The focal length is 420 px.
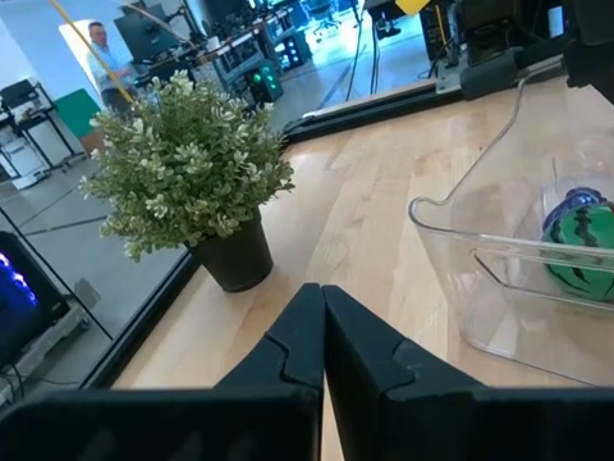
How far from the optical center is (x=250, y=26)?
15.115ft

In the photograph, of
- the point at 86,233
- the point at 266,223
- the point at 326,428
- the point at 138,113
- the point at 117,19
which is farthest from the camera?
the point at 117,19

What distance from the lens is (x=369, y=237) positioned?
0.448m

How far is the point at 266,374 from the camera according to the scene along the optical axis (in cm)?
6.2

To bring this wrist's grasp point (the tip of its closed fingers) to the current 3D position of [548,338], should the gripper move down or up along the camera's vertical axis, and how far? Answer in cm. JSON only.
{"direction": "down", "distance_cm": 5.0}

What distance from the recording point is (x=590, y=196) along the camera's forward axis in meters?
0.325

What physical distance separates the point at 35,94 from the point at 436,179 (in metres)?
5.761

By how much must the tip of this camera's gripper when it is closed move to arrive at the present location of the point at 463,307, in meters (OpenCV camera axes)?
(0.101, 0.032, 0.174)

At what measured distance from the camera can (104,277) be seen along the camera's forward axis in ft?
9.067

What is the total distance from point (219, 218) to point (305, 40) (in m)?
5.121

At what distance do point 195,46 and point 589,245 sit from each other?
474.0 cm

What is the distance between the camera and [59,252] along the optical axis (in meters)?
3.480

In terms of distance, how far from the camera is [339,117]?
80.7 cm

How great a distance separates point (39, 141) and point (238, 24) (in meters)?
2.812

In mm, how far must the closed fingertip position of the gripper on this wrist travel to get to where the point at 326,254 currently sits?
341

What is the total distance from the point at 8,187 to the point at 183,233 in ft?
18.753

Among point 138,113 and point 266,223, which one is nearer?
point 138,113

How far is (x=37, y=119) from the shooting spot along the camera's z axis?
15.945 feet

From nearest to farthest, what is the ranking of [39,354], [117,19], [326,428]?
[326,428], [39,354], [117,19]

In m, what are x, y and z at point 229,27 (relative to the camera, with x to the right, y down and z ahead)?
(-0.853, -2.230, 4.517)

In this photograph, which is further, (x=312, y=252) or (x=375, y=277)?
(x=312, y=252)

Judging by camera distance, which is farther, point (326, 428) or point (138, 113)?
point (138, 113)

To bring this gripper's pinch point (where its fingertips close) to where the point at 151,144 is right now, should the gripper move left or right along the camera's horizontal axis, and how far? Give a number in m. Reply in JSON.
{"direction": "left", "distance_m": 0.131}

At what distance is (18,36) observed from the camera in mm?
4631

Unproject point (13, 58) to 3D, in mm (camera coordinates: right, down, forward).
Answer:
(-3461, -2031, 4691)

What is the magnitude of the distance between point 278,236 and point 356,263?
13.8 centimetres

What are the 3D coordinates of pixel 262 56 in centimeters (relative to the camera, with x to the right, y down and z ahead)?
(-50.9, -198.7, 473.5)
